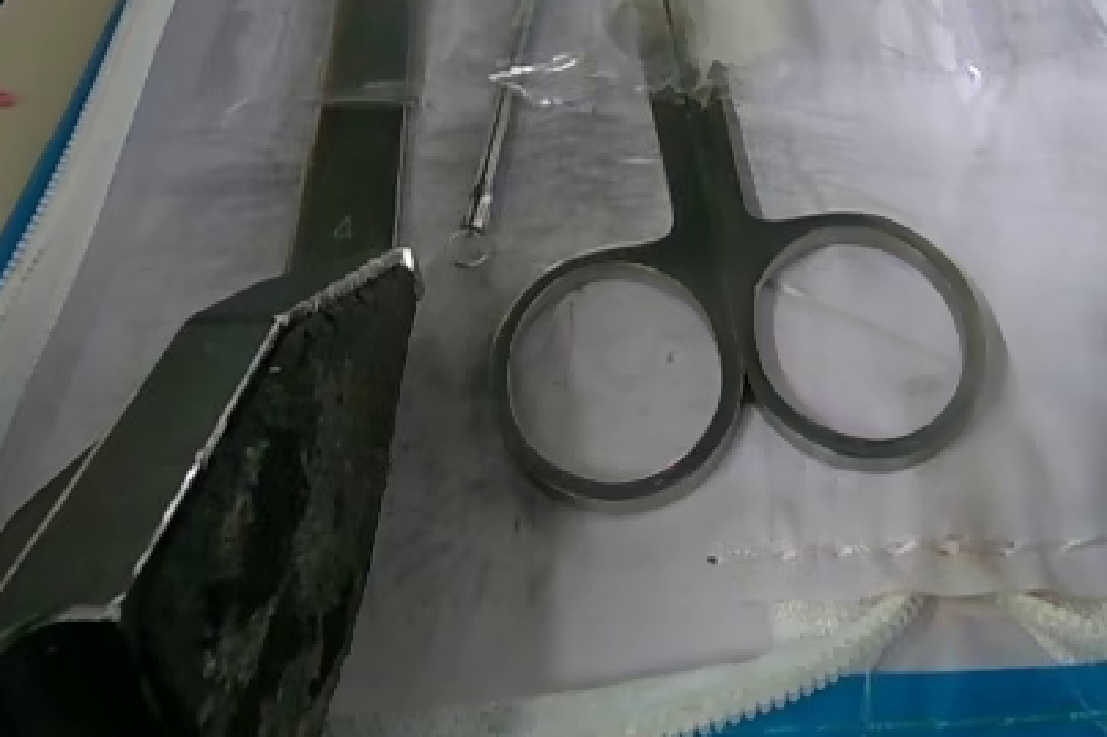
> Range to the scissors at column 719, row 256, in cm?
10.7 cm
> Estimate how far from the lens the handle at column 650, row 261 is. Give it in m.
0.107 m
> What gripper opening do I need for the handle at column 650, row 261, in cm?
2.2 cm
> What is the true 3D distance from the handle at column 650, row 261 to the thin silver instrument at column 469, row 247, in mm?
18 mm
